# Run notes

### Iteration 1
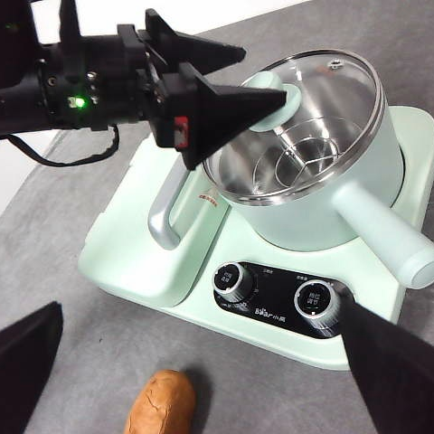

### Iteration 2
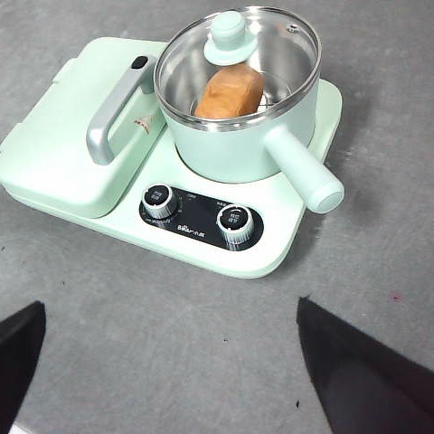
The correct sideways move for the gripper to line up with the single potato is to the right.
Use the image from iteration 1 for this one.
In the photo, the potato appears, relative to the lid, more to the left.
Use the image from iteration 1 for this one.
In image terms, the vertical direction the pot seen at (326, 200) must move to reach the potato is down.
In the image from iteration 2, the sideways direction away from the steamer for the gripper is left.
